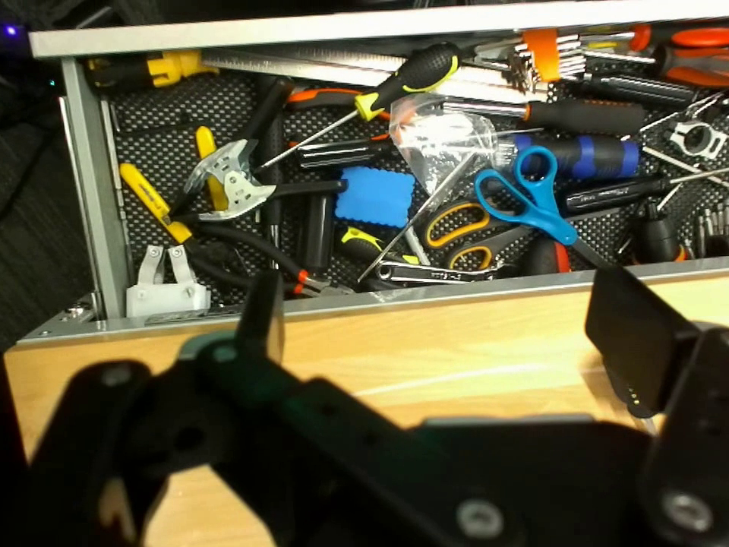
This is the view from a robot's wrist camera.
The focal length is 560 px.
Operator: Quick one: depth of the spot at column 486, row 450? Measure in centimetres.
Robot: 8.9 cm or so.
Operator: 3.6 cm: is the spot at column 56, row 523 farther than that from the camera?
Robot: Yes
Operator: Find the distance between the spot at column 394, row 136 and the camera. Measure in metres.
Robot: Its depth is about 0.536 m.
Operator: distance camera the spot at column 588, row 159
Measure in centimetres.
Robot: Close to 55.3 cm.
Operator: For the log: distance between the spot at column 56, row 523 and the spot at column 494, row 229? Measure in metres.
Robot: Roughly 0.549 m.
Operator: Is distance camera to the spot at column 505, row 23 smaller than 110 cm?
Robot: Yes
